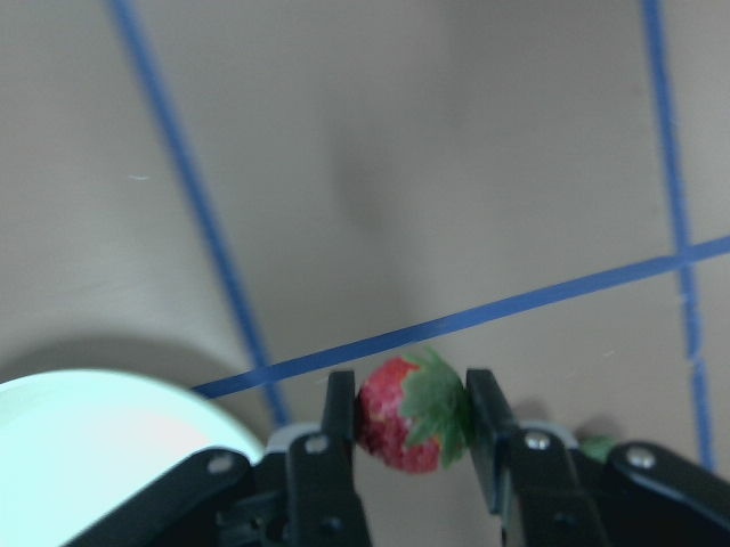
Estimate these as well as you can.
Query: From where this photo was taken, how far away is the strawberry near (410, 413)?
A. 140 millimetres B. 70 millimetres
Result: A.
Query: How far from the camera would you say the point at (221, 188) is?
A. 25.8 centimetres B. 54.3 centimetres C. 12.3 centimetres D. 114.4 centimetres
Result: A.
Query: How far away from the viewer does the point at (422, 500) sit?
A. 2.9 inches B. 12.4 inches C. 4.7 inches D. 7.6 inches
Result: B.
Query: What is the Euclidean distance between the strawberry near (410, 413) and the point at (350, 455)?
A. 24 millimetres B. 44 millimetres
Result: A.
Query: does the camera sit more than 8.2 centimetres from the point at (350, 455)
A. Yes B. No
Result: A.
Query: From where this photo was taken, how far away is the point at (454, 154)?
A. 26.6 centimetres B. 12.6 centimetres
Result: A.
